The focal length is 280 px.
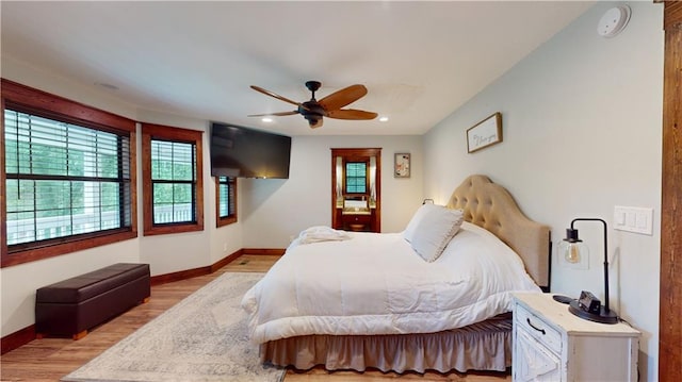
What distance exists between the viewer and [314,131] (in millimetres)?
5035

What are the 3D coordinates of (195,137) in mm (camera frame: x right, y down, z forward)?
(-2150, -788, 4094)

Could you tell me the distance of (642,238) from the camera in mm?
1252

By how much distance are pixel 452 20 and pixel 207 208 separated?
3.95 metres

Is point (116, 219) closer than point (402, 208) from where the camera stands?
Yes

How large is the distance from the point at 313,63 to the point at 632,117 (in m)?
1.96

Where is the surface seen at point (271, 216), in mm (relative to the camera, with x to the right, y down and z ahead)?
(-1367, 501, 5426)

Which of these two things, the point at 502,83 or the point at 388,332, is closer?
the point at 388,332

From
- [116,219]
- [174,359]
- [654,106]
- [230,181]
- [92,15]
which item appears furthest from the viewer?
[230,181]

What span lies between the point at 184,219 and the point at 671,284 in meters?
4.73

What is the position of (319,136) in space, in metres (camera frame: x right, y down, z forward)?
(-0.42, -1.05, 5.36)

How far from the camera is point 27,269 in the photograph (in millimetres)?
2369

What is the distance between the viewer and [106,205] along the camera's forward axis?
129 inches

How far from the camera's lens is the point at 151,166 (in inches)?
149

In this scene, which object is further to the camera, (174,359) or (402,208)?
(402,208)

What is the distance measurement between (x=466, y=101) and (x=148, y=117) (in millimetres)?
4021

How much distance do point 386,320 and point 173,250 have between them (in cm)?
338

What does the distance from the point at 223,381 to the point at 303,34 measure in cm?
237

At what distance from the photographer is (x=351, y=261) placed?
2.27 metres

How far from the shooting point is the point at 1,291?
219cm

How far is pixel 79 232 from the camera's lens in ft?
9.62

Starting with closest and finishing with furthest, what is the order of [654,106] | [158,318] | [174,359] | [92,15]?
[654,106], [92,15], [174,359], [158,318]

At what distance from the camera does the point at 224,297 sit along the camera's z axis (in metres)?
3.27
